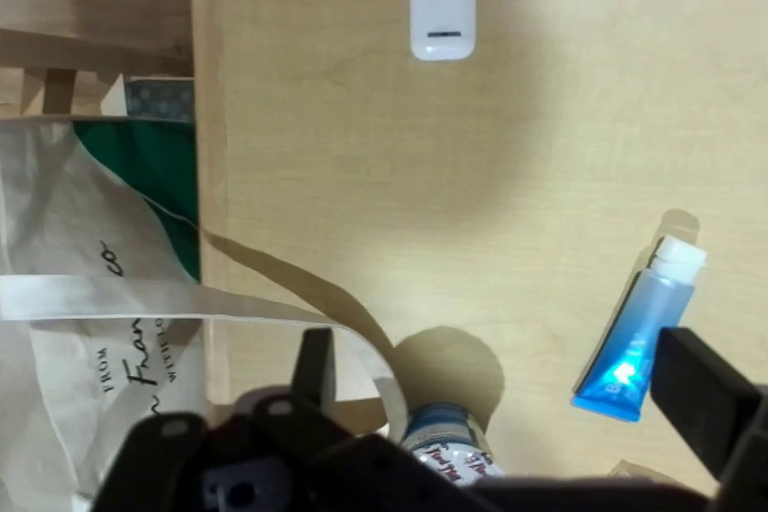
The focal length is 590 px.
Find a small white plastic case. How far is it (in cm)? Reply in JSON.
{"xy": [432, 27], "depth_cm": 38.9}
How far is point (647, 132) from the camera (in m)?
0.424
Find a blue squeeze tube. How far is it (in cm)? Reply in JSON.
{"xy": [615, 386], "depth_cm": 47.6}
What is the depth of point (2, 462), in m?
0.525
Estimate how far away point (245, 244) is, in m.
0.458
